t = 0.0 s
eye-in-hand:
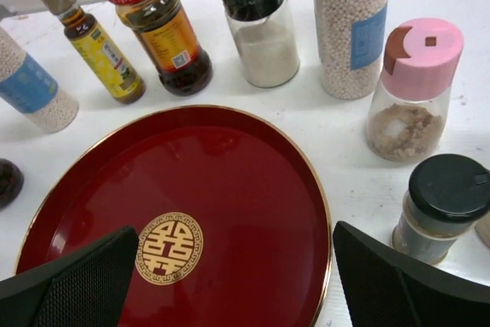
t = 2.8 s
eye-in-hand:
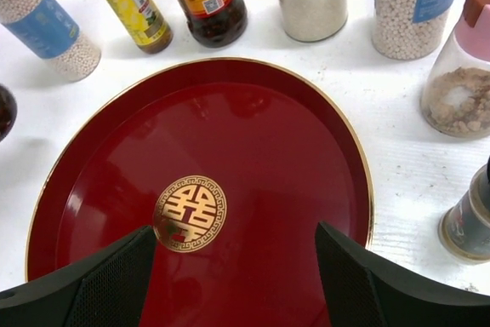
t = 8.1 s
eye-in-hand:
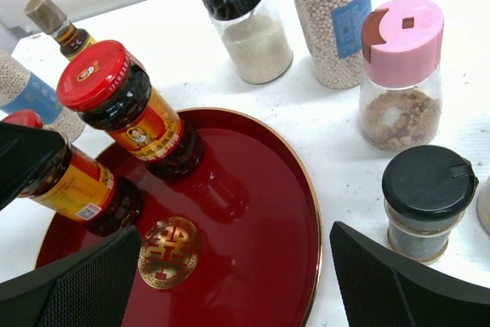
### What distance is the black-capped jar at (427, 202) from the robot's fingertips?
9.2 cm

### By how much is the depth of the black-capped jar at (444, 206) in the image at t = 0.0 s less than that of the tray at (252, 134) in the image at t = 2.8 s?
13.7 cm

